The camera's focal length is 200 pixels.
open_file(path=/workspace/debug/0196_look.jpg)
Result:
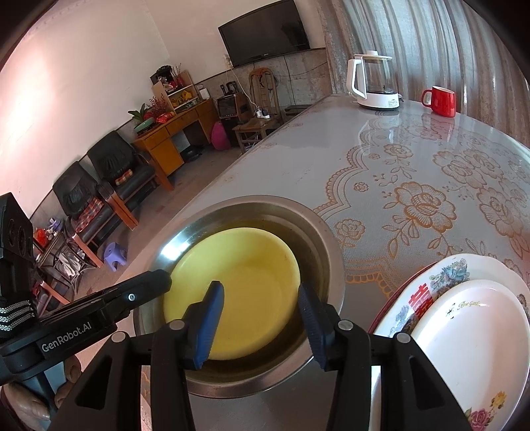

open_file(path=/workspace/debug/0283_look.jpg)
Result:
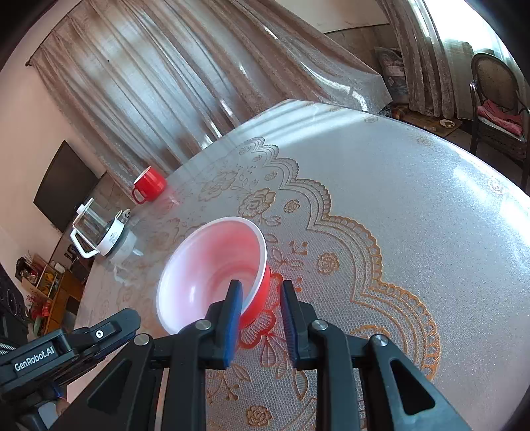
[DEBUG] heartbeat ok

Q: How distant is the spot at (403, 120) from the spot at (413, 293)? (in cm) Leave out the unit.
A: 206.5
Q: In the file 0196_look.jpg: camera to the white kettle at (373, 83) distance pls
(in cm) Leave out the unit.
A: 37.5
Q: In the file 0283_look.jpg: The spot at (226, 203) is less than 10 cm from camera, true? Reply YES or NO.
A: NO
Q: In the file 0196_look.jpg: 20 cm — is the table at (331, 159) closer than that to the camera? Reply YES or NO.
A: NO
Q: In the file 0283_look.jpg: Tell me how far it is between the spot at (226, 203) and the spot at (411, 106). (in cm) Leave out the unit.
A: 221.0
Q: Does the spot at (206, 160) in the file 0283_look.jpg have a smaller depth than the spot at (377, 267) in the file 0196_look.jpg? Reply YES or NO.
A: NO
